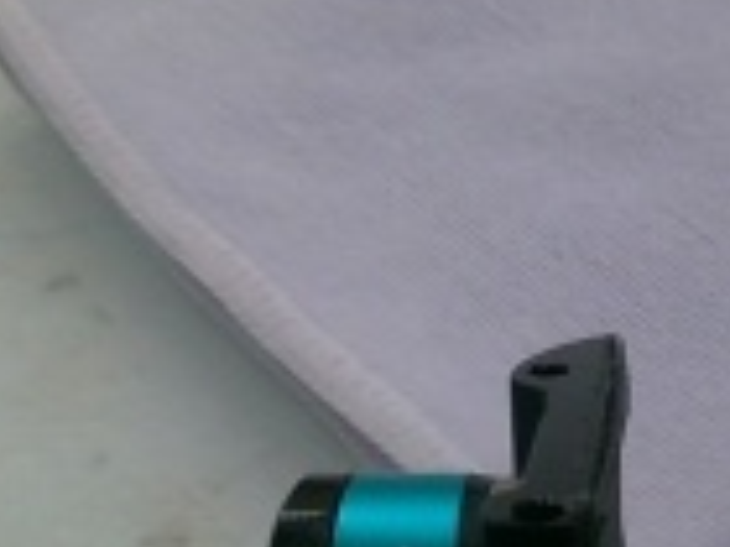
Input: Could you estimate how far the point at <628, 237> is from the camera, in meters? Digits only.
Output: 0.169
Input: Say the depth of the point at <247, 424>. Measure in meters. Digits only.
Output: 0.171
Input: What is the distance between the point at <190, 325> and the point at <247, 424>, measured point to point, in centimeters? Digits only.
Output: 2.2
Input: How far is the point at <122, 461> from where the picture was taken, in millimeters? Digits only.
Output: 173
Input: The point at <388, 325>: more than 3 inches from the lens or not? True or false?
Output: true
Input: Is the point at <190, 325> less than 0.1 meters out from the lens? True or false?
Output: false
